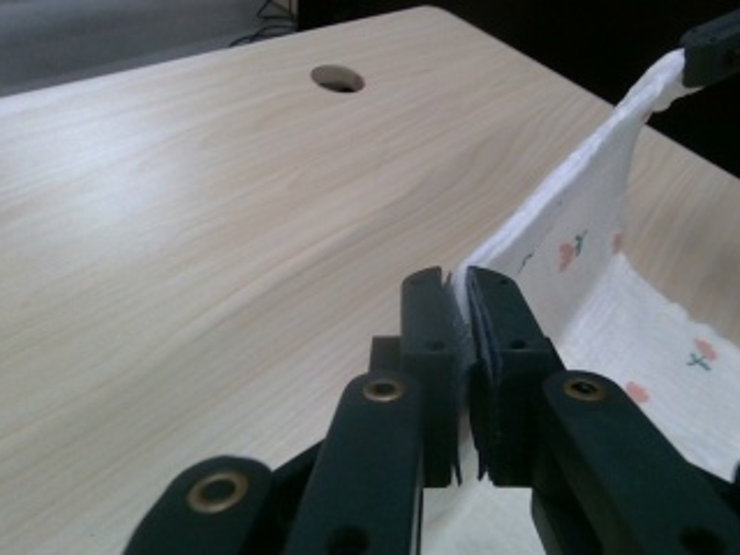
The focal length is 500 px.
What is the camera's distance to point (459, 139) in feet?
1.41

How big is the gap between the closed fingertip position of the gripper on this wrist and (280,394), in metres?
0.16

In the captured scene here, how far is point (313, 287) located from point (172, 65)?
0.833 ft

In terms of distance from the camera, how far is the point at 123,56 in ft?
5.17

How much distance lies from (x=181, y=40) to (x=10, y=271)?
168.7 cm

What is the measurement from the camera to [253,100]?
0.41 metres

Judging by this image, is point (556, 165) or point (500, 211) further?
point (556, 165)

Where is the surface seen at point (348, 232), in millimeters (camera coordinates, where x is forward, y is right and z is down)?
(333, -14, -30)

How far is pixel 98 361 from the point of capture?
0.812 feet

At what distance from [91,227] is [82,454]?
5.34 inches

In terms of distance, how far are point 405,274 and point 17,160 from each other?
0.25 meters

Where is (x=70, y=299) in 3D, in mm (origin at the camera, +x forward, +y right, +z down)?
(267, -152, 11)

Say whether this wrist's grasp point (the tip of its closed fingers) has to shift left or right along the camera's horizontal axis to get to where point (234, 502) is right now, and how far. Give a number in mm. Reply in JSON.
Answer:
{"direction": "left", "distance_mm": 33}

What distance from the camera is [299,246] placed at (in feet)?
1.04

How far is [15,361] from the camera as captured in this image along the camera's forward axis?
0.789ft

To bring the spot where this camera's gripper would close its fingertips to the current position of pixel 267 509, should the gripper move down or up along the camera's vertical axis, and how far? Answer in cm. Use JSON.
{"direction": "down", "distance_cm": 1.8}

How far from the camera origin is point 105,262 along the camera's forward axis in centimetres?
28.5

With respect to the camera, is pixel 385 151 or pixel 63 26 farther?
pixel 63 26

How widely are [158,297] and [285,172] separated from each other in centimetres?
13.2

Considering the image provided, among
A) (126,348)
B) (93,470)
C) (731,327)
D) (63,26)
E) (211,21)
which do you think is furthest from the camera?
(211,21)

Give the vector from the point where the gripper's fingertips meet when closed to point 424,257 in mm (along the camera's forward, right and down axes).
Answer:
(217, 18, -20)

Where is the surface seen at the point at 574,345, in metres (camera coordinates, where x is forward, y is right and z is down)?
(0.299, 0.126, 0.042)

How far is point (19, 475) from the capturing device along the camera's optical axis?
0.691 ft

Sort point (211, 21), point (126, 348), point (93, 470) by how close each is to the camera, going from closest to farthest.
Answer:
point (93, 470), point (126, 348), point (211, 21)

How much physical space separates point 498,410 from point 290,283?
0.23 meters

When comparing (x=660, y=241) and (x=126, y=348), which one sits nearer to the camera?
(x=126, y=348)

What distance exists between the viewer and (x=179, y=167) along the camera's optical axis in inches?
13.60
